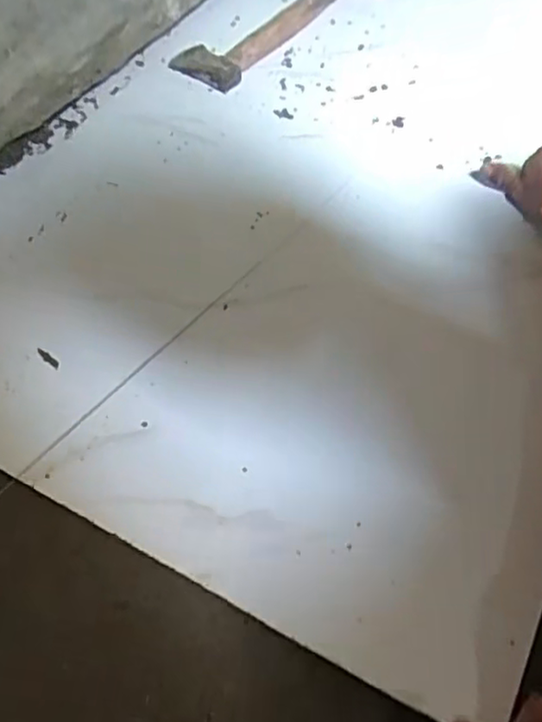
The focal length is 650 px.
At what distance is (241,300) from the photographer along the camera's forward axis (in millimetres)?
591

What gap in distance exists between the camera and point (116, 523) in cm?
47.3

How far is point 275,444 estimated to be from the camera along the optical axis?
1.676 feet

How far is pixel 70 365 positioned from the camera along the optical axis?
1.796 ft

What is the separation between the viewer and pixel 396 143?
743 mm

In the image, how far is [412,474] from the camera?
0.500 m

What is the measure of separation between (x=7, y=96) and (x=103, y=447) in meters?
0.423

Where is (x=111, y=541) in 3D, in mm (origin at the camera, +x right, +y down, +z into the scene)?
(-115, 130, 466)

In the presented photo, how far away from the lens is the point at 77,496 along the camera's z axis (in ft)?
1.585

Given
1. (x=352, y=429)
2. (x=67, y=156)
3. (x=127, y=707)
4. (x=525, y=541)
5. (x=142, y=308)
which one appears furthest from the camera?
(x=67, y=156)

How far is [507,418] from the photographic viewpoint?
53.3 centimetres

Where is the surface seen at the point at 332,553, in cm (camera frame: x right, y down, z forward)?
(4.3, 13.6, 45.9)

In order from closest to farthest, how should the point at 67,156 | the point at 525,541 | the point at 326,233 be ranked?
the point at 525,541 < the point at 326,233 < the point at 67,156

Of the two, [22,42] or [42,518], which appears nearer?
[42,518]

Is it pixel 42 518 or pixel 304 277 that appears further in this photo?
pixel 304 277

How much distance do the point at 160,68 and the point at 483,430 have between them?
0.630 metres

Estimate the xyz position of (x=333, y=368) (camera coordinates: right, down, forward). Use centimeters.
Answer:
(5.3, 0.7, 55.5)

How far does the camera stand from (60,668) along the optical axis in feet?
1.399

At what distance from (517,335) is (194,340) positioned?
0.941 feet

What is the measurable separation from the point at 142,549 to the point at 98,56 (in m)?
0.606

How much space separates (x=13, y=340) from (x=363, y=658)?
1.264ft

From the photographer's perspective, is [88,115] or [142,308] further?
[88,115]

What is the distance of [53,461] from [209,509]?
0.419ft
